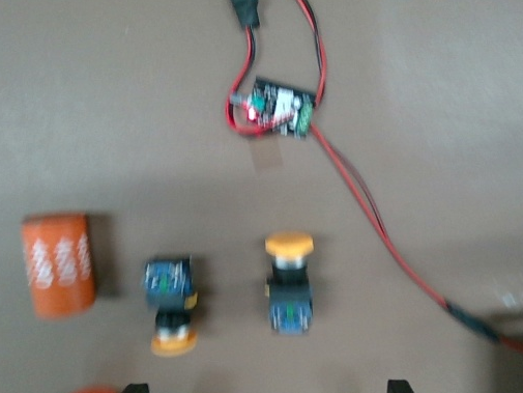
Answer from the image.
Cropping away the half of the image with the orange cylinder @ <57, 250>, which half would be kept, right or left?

Right

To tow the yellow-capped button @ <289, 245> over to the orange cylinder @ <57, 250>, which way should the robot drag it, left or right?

Left

